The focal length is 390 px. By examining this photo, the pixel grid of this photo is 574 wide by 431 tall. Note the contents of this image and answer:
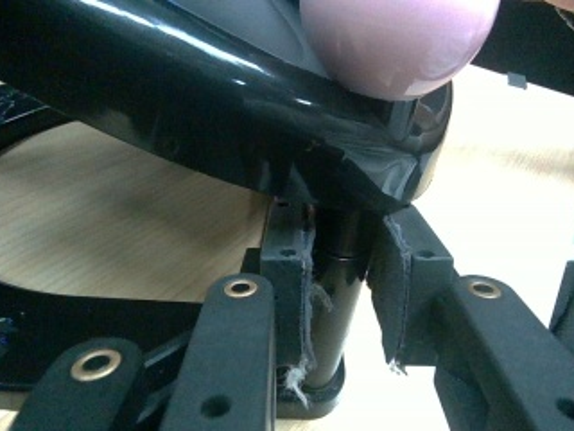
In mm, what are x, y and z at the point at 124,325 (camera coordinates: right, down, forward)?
(-57, 39, 138)

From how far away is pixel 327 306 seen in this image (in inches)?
4.02

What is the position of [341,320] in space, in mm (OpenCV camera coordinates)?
(15, 29, 108)

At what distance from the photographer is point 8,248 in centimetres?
18.6

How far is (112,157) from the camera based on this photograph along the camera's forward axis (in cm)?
25.2

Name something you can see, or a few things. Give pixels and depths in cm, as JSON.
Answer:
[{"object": "black post", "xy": [345, 270], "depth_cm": 9.8}]

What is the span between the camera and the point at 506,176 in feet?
0.91

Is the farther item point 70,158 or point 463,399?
point 70,158

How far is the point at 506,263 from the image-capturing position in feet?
0.68

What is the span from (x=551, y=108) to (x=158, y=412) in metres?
0.47

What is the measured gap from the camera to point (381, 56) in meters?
0.08

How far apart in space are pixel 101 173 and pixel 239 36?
7.23 inches

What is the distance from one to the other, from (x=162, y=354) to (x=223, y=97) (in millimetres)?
50

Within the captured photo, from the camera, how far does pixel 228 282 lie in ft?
0.25

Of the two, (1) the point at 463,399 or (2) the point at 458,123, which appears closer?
(1) the point at 463,399

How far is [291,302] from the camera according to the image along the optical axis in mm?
79

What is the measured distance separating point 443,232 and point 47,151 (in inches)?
9.77

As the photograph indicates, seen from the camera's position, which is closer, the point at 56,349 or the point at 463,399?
the point at 463,399
